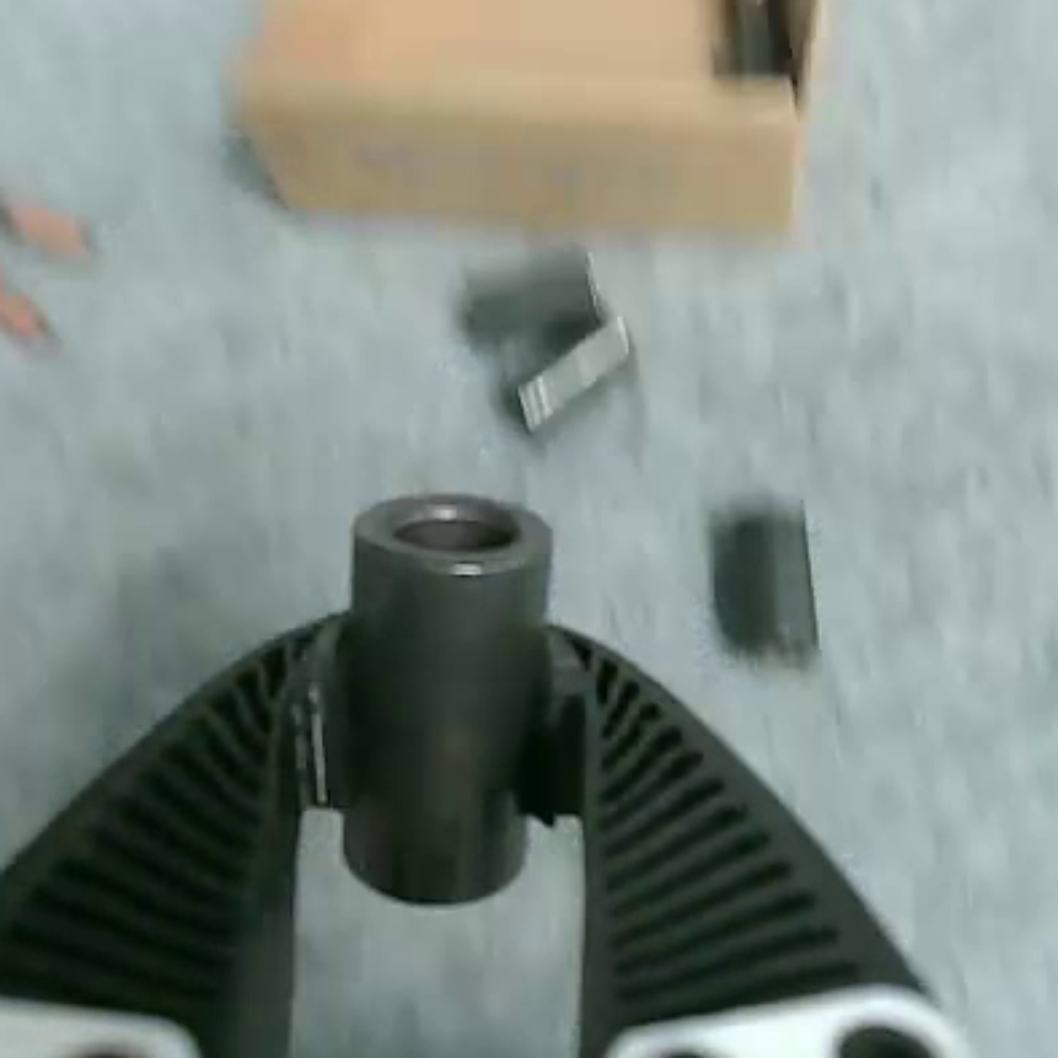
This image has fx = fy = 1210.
Report the longest visible dimension of the upright dark sleeve. (Unit: mm) A rough figure will do.
40
